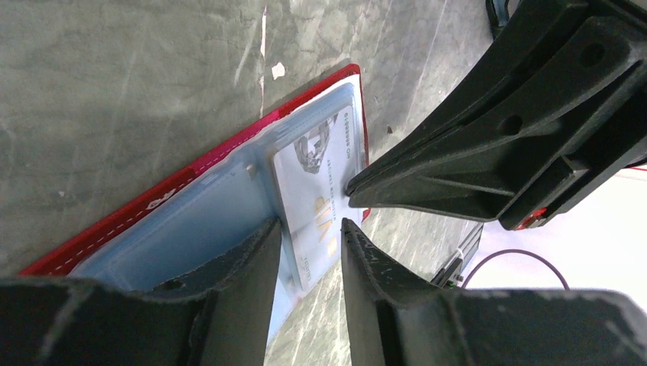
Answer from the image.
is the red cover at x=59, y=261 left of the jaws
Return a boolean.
true

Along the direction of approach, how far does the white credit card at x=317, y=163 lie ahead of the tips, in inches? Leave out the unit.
0.9

